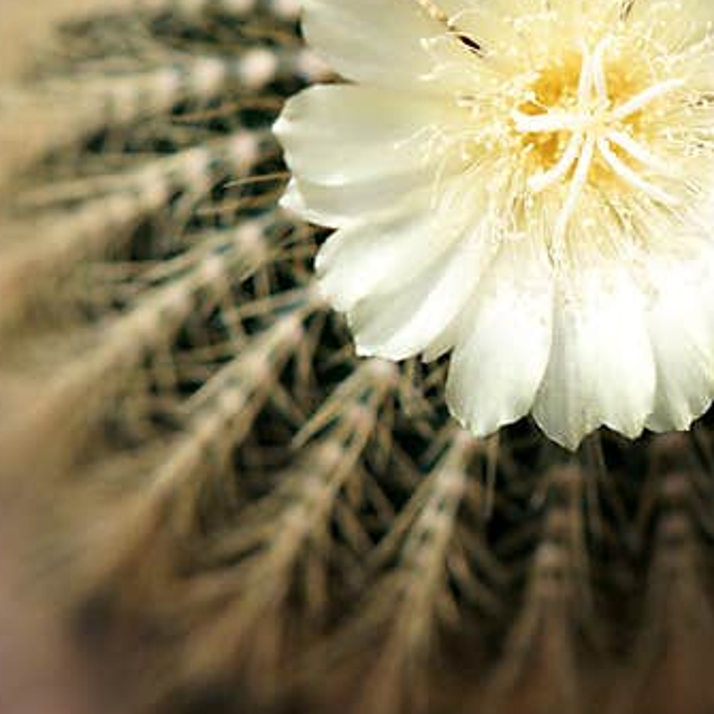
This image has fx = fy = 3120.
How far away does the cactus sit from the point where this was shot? 28.3 centimeters
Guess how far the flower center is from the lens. 25.1 centimeters
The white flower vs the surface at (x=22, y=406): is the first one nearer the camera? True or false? true
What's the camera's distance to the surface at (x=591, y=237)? 25.1 centimeters
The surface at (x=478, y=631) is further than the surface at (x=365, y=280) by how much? 5.5 centimeters
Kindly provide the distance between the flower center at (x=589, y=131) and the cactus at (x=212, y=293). 5.0 centimeters
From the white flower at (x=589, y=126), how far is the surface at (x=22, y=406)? 9.0 centimeters
